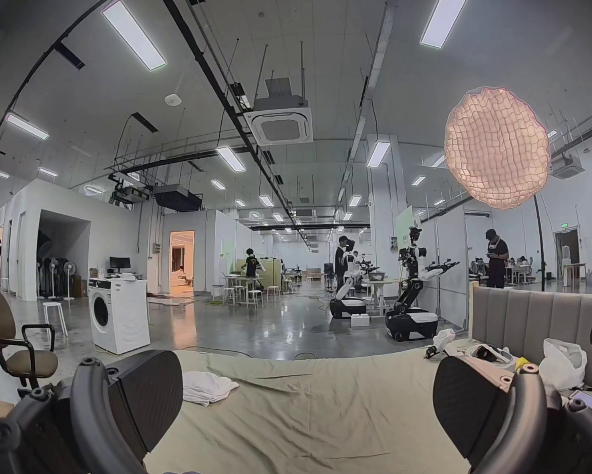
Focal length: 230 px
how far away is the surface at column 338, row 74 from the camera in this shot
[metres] 4.334 m
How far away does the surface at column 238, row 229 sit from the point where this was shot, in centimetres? 835.7 cm
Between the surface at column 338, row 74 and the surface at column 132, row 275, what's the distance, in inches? 217.3 in
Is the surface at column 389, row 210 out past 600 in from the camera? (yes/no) no
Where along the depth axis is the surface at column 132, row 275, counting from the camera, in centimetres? 230.3 cm
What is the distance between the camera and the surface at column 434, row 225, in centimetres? 354.1 cm
